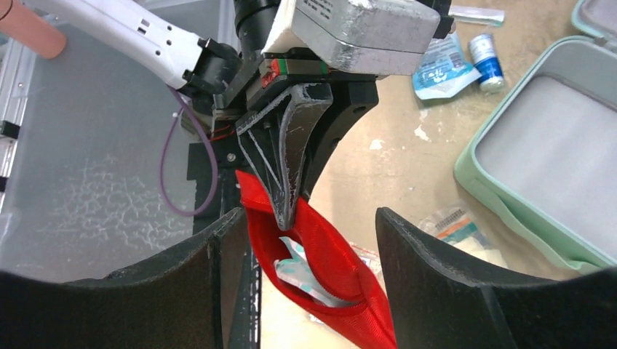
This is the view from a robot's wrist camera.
fingertips → the red fabric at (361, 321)	0.078 m
the mint-green medicine kit camera distance	0.430 m
the thin packet at (446, 73) lateral displacement from the fingertips	right: 0.201 m
the mint-green medicine kit L-R distance from jaws	right: 0.307 m
